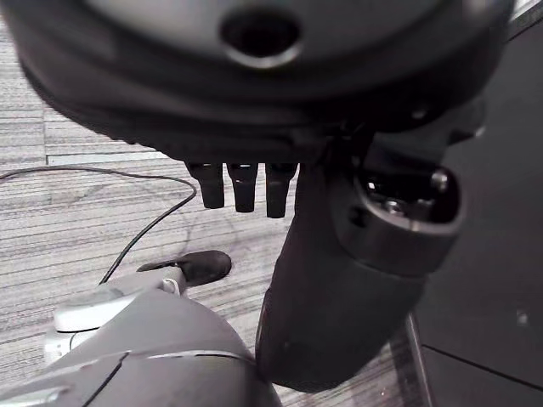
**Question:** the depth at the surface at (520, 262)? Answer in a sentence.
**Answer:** Relative to the camera, the surface at (520, 262) sits at a depth of 26.0 centimeters.

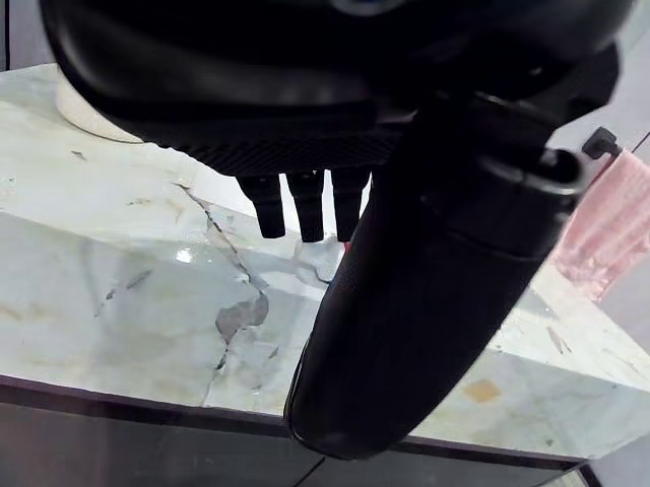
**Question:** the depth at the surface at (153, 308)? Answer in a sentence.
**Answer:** Relative to the camera, the surface at (153, 308) sits at a depth of 18.6 centimeters.

